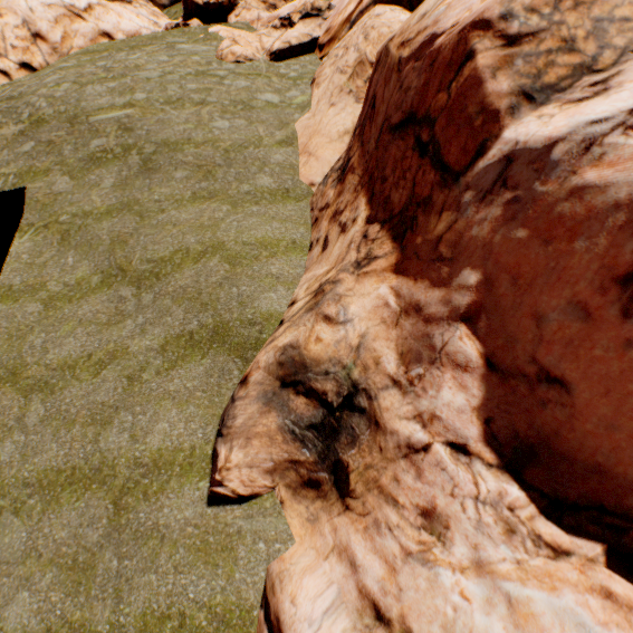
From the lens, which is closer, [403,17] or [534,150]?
[534,150]

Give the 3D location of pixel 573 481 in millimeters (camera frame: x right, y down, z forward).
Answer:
(2998, 1940, 4239)

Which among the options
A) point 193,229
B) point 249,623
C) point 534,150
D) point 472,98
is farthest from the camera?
point 193,229

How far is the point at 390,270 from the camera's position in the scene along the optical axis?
7.16 meters

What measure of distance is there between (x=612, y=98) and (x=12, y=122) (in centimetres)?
2215

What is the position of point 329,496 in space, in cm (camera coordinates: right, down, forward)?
(25, 346, 680)

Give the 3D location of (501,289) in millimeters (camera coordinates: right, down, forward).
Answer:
(2554, -365, 5049)

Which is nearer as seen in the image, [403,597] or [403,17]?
[403,597]

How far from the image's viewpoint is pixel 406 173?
704 centimetres

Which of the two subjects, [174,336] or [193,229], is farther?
[193,229]

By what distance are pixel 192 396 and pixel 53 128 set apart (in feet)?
49.2

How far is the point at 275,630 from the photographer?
5.68m

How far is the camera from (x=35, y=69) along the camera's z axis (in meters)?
21.7

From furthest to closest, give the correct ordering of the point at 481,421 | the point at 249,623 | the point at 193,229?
the point at 193,229 > the point at 249,623 > the point at 481,421

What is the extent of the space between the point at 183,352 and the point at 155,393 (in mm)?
1262

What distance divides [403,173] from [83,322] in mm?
9981

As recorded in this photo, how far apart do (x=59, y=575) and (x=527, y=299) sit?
10.2 metres

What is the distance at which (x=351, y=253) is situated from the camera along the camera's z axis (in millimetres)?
8025

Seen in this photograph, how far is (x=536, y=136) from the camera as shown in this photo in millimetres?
4715

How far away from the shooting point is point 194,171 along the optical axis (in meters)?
13.6

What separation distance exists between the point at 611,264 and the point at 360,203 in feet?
18.5

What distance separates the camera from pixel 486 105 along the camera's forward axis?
5.41 meters

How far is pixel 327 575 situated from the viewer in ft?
19.5
